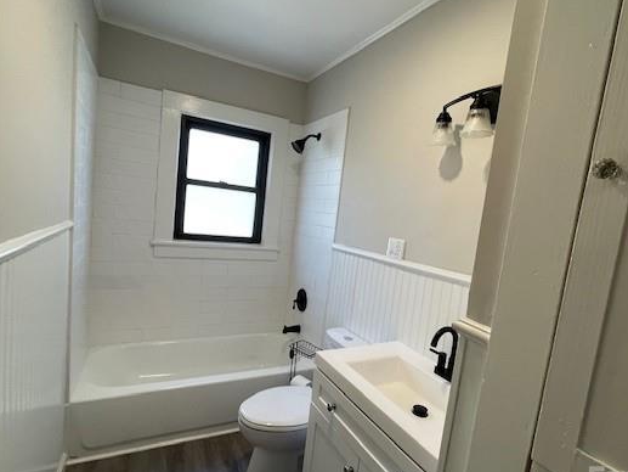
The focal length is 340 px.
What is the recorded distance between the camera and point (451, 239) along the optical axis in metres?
1.57

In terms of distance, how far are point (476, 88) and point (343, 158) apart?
41.9 inches

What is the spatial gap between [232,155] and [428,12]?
1.81 meters

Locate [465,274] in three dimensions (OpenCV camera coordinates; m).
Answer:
(0.68, 0.17, 1.48)

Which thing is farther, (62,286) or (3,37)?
(62,286)

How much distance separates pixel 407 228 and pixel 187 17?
1931 millimetres

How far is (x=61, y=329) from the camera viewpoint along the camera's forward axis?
165 centimetres

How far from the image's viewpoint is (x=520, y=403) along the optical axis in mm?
533

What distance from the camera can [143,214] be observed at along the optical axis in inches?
103

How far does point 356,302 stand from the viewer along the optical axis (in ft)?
7.22

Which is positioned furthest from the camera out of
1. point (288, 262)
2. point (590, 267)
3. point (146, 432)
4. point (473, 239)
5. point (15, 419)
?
point (288, 262)

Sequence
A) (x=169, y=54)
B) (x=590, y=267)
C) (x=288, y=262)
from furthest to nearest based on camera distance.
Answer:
(x=288, y=262)
(x=169, y=54)
(x=590, y=267)

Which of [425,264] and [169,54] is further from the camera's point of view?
[169,54]

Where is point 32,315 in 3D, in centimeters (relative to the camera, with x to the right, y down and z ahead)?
(-95, 27, 116)

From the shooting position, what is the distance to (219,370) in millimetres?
2884

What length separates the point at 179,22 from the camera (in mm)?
2312

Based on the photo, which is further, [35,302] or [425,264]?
[425,264]

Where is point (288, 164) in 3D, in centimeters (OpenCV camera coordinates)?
(-22, -62, 303)

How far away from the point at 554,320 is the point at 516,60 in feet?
1.56

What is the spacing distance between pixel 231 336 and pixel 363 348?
1.74 meters

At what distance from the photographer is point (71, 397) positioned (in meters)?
1.86

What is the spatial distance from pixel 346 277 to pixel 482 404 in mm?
1713

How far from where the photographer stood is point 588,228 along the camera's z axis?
46 cm
